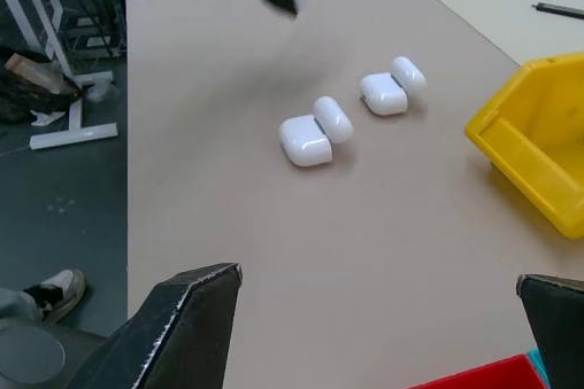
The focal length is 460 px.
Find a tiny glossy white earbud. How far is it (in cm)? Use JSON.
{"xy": [385, 92], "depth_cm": 37.4}
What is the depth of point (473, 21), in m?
0.519
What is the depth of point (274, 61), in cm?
43.5
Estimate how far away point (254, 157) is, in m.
0.340
